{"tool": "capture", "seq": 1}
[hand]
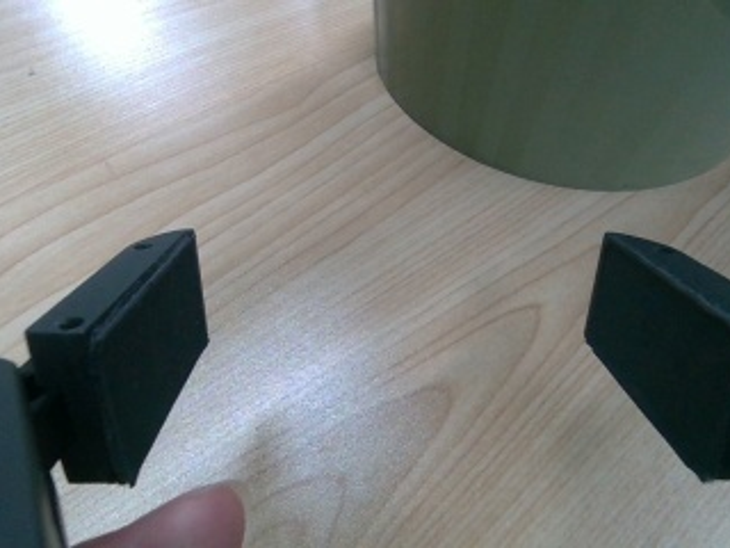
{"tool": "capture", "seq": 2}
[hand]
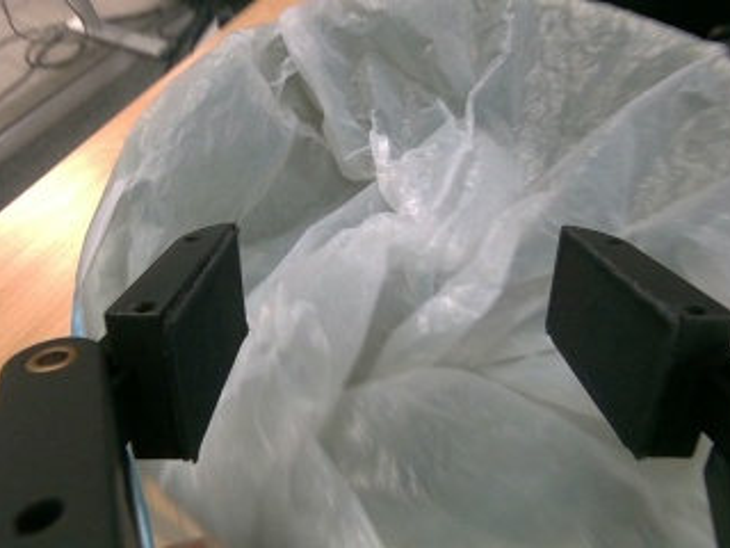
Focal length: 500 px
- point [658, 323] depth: 76 mm
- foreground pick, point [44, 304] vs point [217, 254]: point [217, 254]
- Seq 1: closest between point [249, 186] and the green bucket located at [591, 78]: the green bucket located at [591, 78]
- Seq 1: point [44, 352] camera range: 67 mm
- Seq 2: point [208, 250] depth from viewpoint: 97 mm
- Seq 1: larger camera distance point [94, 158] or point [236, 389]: point [94, 158]
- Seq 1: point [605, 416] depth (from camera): 132 mm
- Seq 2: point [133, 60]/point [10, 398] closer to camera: point [10, 398]
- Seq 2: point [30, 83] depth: 1700 mm
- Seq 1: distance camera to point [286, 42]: 222 mm
